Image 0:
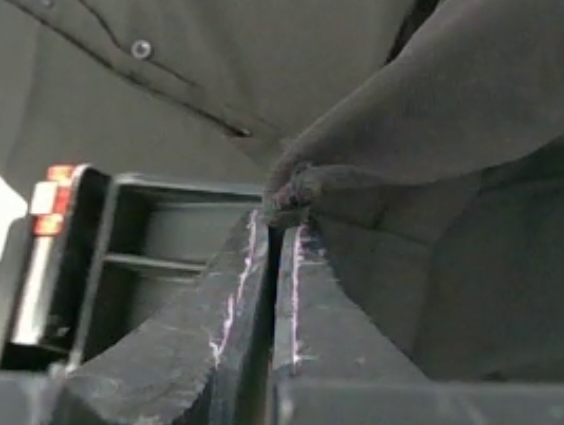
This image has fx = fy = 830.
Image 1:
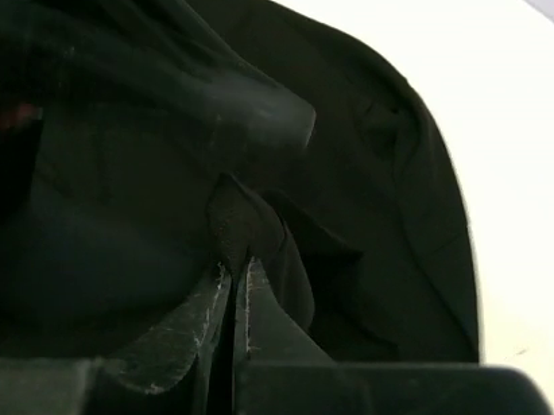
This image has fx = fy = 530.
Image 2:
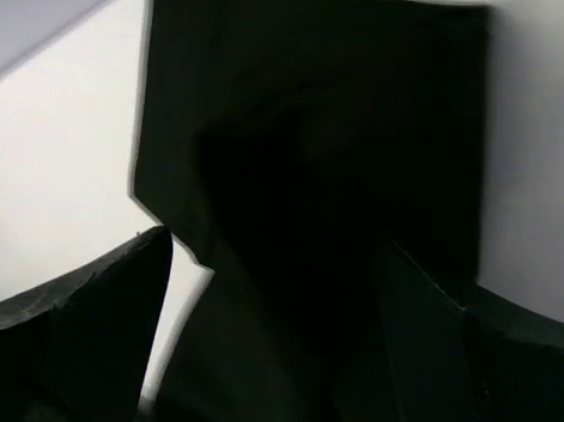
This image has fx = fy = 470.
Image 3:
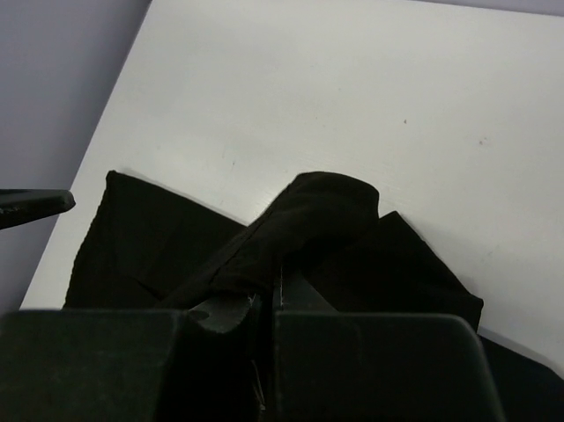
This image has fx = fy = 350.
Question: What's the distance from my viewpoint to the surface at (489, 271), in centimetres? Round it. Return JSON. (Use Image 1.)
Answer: {"estimate_cm": 46}

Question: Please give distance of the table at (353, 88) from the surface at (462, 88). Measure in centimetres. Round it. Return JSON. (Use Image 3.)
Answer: {"estimate_cm": 12}

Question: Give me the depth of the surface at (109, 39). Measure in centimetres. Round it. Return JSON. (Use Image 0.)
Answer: {"estimate_cm": 53}

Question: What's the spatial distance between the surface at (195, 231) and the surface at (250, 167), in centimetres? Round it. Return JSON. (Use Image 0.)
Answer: {"estimate_cm": 22}

